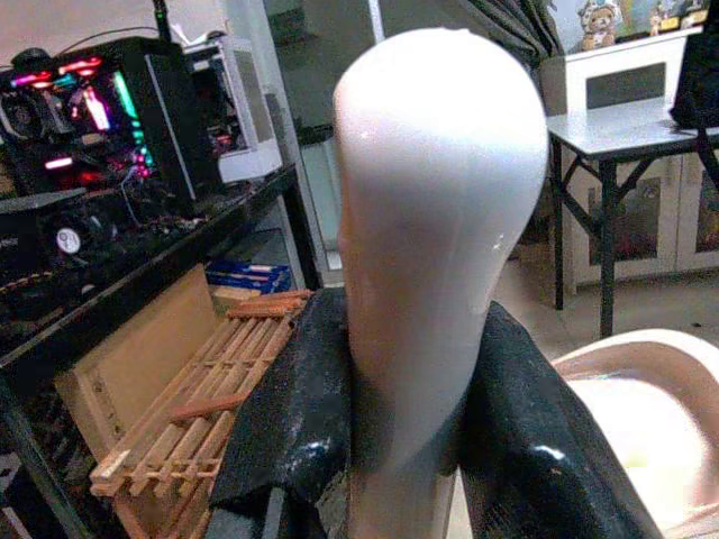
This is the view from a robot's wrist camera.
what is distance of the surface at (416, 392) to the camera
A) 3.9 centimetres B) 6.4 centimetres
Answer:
B
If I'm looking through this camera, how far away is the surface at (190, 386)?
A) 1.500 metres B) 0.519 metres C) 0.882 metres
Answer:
C
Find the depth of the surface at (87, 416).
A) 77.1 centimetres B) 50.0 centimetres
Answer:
A
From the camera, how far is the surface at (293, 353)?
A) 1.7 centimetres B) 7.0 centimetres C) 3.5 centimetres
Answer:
B
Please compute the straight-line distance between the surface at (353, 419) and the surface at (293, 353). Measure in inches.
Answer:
0.6 inches
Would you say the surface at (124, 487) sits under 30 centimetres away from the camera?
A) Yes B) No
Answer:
B
